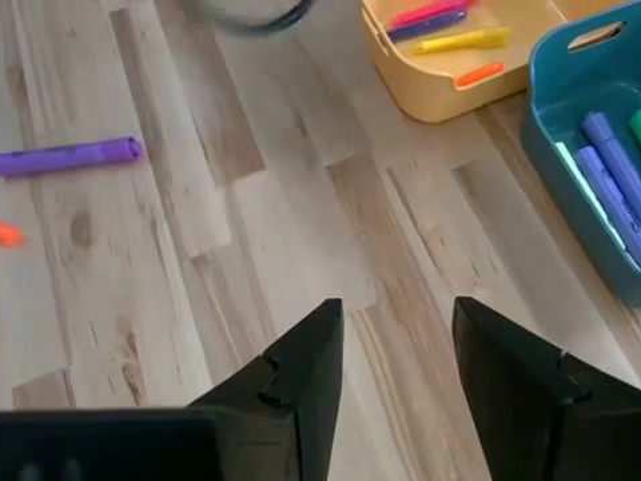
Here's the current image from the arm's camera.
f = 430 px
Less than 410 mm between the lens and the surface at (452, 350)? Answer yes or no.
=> Yes
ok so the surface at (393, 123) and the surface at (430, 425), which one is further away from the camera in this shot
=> The surface at (393, 123)
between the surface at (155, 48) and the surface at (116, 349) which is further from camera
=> The surface at (155, 48)
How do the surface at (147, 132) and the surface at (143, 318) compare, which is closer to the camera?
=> The surface at (143, 318)
